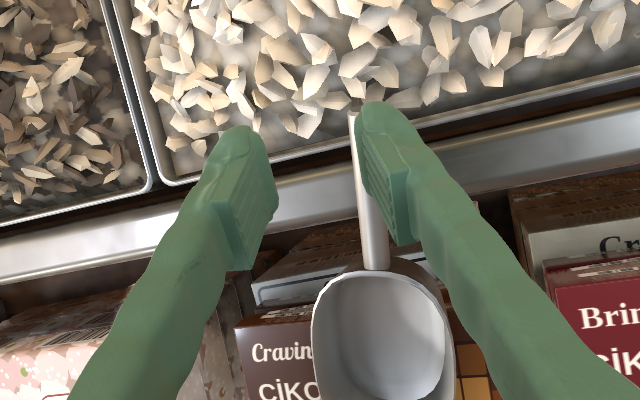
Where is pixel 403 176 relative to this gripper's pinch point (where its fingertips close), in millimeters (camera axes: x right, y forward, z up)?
(24, -40, -8)

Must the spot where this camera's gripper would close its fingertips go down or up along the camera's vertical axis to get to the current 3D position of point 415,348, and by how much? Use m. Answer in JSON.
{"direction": "down", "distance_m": 0.098}

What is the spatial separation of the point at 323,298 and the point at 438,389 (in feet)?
0.300

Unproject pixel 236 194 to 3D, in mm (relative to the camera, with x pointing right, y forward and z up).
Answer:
(-23, 144, 2)

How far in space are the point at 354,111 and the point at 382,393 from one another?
7.13 inches

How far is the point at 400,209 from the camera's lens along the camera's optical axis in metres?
0.142

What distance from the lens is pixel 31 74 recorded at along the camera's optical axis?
260 millimetres

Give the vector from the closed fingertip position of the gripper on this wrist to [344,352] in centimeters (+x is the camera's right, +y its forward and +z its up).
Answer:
(1.6, 13.1, -10.4)

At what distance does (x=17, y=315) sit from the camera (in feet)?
2.121

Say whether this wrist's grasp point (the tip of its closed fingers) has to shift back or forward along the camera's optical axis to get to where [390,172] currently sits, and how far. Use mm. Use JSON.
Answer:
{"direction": "back", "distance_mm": 40}

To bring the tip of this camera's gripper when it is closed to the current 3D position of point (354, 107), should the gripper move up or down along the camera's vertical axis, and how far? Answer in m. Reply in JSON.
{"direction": "up", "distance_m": 0.026}

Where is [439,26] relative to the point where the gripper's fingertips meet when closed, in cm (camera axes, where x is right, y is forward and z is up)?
(4.7, 2.0, 5.2)

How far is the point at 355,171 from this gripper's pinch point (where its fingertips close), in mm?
56

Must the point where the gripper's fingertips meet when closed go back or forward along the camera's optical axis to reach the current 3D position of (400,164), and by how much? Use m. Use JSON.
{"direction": "back", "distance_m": 0.038}

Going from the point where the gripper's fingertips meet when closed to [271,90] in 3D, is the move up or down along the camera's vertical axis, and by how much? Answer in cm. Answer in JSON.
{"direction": "up", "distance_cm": 3.5}

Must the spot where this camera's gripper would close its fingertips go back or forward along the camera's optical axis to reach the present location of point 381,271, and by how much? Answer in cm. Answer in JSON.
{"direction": "forward", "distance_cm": 7.0}

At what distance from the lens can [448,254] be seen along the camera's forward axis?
113 mm

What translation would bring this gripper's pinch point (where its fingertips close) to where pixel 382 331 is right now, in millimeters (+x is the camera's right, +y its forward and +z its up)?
(38, 122, -89)

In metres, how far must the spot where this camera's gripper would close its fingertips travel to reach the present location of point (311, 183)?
0.079

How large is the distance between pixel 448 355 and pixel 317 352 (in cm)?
6.8
